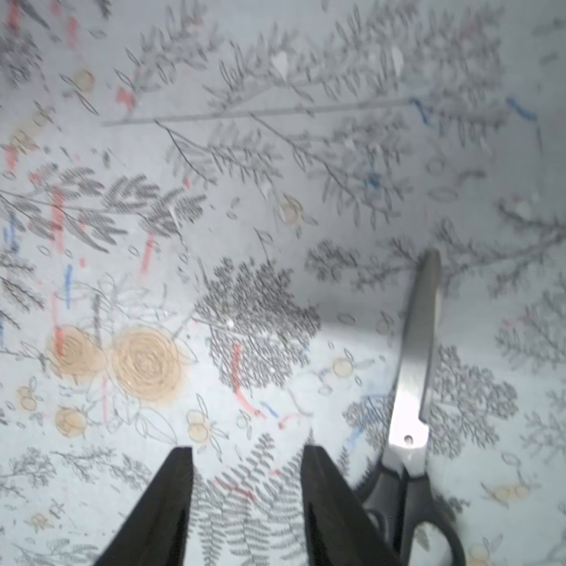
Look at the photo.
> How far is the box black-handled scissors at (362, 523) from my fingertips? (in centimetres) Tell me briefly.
The distance from the fingertips to the box black-handled scissors at (362, 523) is 3.8 centimeters.
